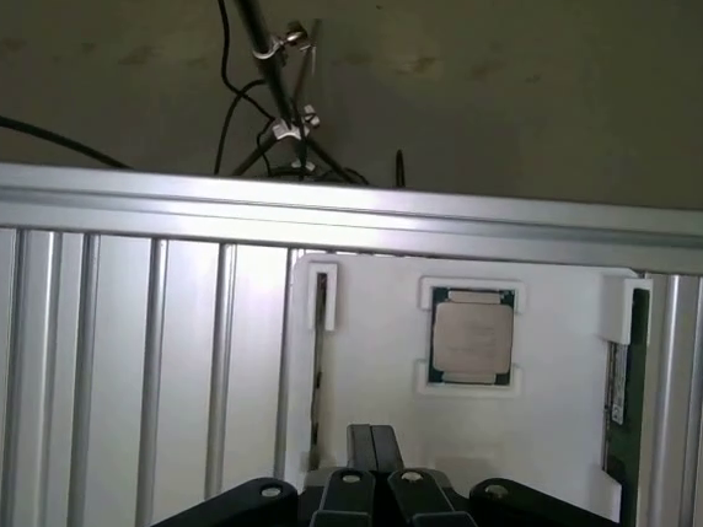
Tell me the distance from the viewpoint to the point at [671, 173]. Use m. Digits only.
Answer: 1.165
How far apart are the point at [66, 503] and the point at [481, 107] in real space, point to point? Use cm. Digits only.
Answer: 110.8
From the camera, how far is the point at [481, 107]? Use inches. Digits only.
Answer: 44.9
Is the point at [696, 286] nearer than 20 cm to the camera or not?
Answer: No.
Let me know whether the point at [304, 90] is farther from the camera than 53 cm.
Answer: Yes.
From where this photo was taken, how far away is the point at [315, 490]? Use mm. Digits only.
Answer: 107
